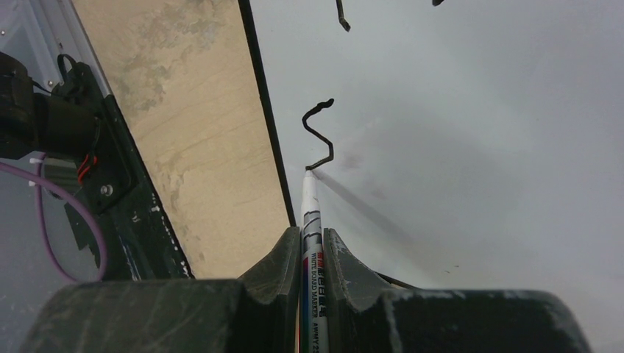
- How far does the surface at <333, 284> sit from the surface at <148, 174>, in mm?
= 347
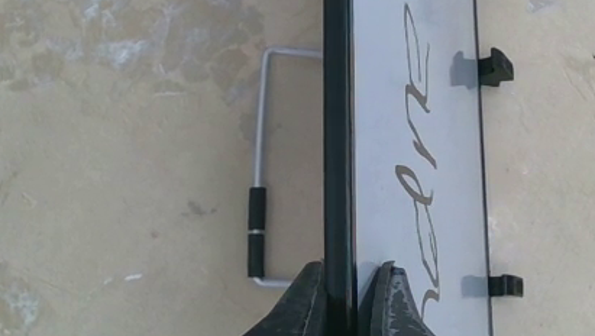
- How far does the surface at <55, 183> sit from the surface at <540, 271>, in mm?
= 317
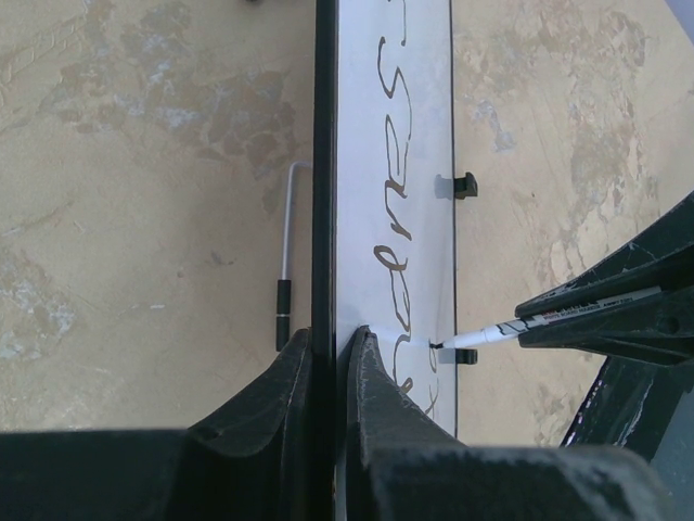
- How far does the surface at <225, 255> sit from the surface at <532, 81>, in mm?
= 368
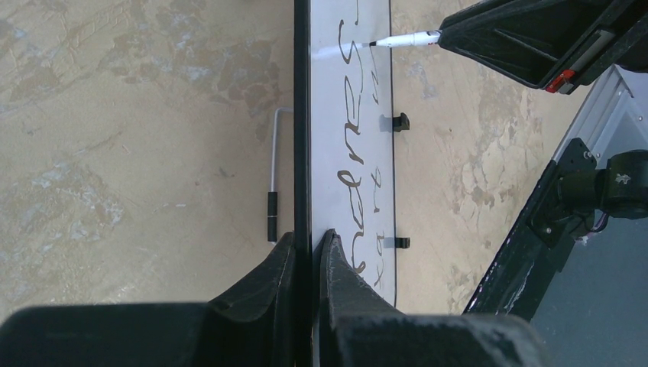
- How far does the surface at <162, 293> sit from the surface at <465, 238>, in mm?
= 393
